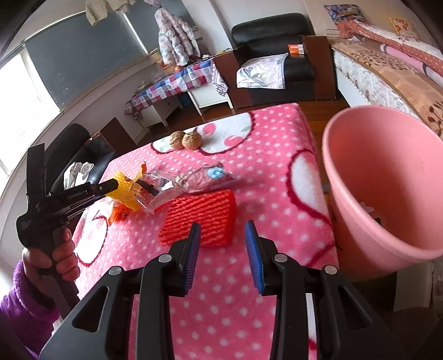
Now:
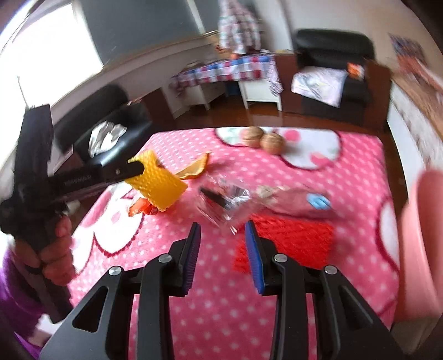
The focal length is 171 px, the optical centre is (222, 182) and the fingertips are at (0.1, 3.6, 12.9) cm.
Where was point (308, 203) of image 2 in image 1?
[209, 178]
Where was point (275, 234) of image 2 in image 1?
[185, 210]
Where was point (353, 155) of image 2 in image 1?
[266, 126]
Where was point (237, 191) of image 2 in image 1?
[164, 182]
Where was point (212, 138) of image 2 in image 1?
[150, 151]
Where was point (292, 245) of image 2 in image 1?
[197, 215]
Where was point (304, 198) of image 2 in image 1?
[206, 174]
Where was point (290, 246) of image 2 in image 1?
[197, 216]
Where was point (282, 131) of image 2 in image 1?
[201, 127]
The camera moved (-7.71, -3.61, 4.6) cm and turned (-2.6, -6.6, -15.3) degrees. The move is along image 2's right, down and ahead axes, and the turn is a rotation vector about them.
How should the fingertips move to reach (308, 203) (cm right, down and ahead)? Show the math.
Same point in image 1: (209, 178)
Lens distortion: too large to triangulate
Depth by eye ~ 15.7 cm
Right of the camera ~ 8.7 cm
Down from the camera ~ 2.2 cm
From the fingertips = (right, down, depth) - fingertips = (8.7, 2.2, 15.7) - (0.1, 3.6, 12.9) = (8.6, -1.4, 2.8) cm
Between the fingers? no
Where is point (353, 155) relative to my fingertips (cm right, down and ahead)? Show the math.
Same point in image 1: (266, 126)
Lens distortion: too large to triangulate
Depth by eye ~ 20.0 cm
Right of the camera ~ 20.0 cm
Down from the camera ~ -4.1 cm
From the fingertips = (right, down, depth) - fingertips = (20.0, -4.1, 20.0) - (0.1, 3.6, 12.9) = (19.9, -7.7, 7.1) cm
Between the fingers? no
